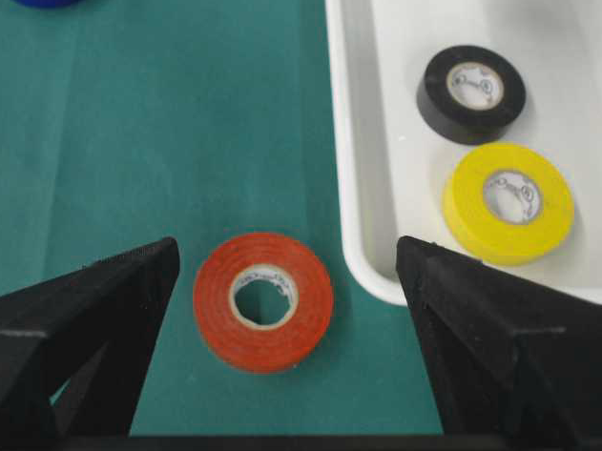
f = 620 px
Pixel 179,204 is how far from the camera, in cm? about 35.9 centimetres
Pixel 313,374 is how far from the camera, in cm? about 32.6 centimetres
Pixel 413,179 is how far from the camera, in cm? about 38.4 centimetres
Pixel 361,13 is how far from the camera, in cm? about 43.5 centimetres
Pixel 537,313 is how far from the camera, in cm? about 9.6 centimetres
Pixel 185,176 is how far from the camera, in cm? about 36.7 centimetres
